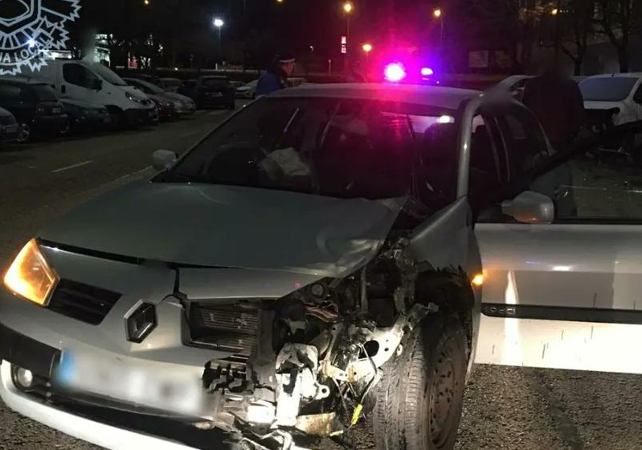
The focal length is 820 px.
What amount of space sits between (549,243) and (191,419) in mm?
1860

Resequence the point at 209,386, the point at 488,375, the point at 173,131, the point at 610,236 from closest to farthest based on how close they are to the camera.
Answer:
1. the point at 209,386
2. the point at 610,236
3. the point at 488,375
4. the point at 173,131

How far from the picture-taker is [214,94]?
32506mm

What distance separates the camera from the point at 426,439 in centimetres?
313

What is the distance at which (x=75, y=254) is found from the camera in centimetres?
328

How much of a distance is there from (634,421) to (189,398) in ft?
7.78

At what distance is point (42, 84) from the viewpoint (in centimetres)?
1814

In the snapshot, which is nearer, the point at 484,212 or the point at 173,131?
the point at 484,212

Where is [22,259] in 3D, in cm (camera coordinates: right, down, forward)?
(-124, 14, 349)

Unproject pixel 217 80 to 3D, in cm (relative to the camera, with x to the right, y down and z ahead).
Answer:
(-406, -565, 3253)

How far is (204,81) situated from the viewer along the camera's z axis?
3243 cm

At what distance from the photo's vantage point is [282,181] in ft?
14.2

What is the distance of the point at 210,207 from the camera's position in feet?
12.1

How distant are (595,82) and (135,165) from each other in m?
9.71

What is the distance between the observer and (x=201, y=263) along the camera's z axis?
306cm

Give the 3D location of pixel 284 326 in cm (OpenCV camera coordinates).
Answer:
(-13, 36, 297)

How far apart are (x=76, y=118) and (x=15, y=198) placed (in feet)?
33.3

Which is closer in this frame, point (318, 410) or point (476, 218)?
point (318, 410)

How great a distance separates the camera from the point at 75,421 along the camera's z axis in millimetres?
3025

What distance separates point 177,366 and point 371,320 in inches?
29.1

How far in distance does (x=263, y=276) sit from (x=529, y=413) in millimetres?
1856

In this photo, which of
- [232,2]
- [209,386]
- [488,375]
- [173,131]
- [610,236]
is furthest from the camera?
[232,2]

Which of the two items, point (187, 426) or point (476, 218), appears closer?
point (187, 426)
